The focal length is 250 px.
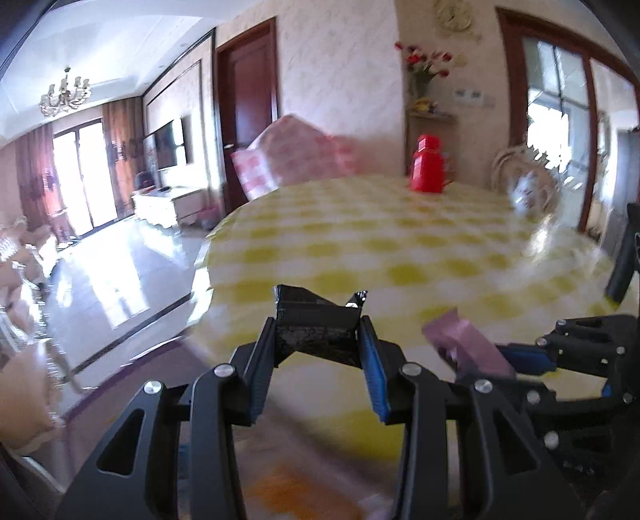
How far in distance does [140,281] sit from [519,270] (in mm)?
2562

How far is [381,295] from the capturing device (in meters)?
0.330

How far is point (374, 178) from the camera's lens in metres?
1.152

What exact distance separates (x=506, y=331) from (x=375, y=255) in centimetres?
26.1

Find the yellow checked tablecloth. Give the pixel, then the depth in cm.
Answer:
[401, 248], 45.4 cm

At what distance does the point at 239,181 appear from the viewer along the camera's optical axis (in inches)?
105.15

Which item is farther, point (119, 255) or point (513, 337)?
point (119, 255)

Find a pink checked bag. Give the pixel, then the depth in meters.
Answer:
(295, 152), 1.348 meters

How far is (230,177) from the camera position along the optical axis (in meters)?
2.581

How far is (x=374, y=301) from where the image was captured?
0.317 meters

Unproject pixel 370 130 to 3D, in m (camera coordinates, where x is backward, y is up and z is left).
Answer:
(-1.444, 0.880, -0.339)

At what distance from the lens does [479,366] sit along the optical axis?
4.23 inches

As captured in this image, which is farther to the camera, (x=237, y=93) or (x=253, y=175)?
(x=237, y=93)

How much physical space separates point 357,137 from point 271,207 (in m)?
1.131

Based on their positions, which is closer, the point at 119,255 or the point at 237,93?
the point at 237,93

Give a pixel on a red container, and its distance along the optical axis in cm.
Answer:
[427, 163], 83.8 cm

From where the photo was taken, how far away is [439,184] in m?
0.867

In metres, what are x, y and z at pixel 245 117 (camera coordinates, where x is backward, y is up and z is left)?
(-2.108, 1.486, 0.751)

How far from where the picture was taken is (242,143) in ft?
7.513

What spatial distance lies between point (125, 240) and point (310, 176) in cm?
318.3

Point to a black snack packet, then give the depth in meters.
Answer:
(318, 321), 0.113 meters
